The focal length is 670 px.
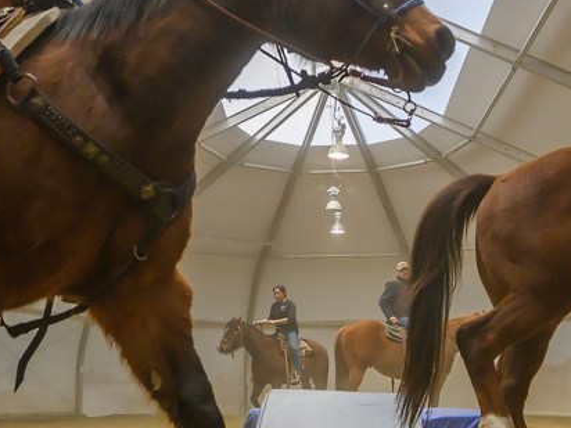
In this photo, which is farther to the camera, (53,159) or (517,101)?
(517,101)

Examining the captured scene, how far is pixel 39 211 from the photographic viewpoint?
166 cm

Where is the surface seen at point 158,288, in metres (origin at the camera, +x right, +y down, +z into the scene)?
(-0.38, 0.22, 2.02)

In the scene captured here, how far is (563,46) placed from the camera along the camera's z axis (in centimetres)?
924

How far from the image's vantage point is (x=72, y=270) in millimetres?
1767

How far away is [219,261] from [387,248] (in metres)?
4.25

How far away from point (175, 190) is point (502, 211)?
7.40 ft

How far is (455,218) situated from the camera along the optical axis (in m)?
3.89

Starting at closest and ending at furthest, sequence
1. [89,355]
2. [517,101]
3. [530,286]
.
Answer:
1. [530,286]
2. [517,101]
3. [89,355]

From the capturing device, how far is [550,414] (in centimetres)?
1464

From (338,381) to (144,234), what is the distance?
11822 millimetres

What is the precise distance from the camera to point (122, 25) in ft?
6.28

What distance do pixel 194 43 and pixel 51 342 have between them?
12.8 metres

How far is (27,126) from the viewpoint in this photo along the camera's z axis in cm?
173

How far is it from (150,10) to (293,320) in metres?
12.5

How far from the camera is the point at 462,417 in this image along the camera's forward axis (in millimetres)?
6765

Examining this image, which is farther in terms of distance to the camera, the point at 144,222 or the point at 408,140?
the point at 408,140

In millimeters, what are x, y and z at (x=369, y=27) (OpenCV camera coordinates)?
(244, -546, 1920)

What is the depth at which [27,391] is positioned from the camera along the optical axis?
12.9 m

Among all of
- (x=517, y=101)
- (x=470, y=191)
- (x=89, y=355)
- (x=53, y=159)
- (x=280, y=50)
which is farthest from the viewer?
(x=89, y=355)

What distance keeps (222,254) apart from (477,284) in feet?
20.5

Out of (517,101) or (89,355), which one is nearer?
(517,101)

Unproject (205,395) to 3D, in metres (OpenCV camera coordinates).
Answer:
(-0.23, 0.53, 1.98)
